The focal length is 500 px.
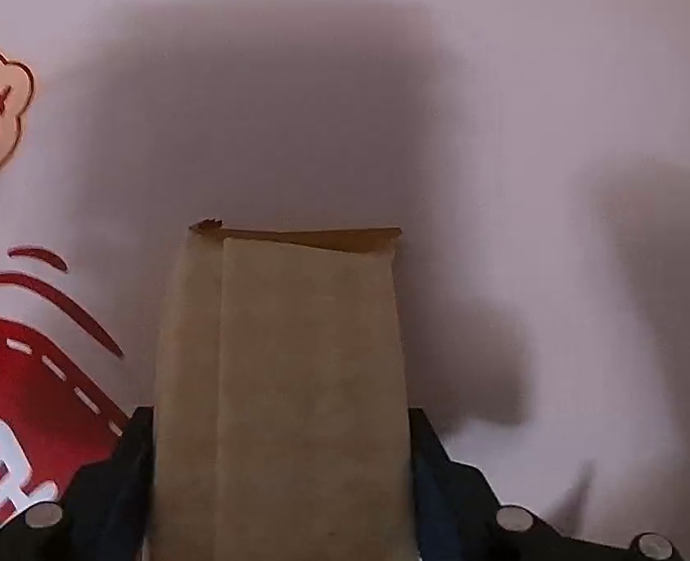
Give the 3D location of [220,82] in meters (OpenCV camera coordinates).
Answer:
(-0.036, -0.060, 0.141)

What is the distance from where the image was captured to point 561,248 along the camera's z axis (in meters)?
0.144

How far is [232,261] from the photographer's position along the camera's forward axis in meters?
0.114

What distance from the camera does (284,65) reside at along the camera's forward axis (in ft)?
0.477

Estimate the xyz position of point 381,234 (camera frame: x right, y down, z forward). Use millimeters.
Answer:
(10, -12, 131)

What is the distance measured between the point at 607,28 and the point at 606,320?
0.127 metres

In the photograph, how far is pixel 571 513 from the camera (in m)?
0.126

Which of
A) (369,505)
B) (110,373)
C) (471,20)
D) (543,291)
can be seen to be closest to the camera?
(369,505)

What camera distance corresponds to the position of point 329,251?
122 mm

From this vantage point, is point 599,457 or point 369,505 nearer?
point 369,505

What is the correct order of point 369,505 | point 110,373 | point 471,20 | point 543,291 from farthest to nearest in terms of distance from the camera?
point 471,20 → point 543,291 → point 110,373 → point 369,505

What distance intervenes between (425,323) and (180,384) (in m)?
0.065

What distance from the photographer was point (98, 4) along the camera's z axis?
0.144 m

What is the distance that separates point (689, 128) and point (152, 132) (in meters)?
0.207

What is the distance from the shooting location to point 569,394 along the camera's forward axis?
13.4cm

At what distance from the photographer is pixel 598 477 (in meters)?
0.130

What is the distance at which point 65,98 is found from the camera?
133 mm

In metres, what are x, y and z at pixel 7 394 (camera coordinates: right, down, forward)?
(-0.090, 0.031, 0.111)

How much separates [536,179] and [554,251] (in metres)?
0.023

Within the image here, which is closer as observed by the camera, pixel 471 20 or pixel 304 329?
pixel 304 329

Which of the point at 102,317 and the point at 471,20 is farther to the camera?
the point at 471,20

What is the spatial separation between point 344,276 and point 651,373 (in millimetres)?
107

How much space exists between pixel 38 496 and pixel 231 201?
0.097 meters
